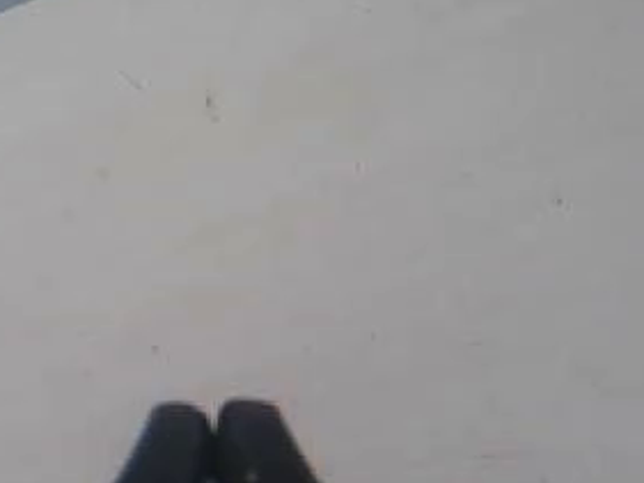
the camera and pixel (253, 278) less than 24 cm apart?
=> No
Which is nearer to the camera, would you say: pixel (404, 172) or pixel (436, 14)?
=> pixel (404, 172)
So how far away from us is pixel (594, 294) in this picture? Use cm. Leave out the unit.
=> 35.2
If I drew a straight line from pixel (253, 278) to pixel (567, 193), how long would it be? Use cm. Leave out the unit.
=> 11.3
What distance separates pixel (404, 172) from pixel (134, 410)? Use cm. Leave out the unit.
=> 13.5
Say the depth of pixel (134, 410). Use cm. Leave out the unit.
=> 37.9
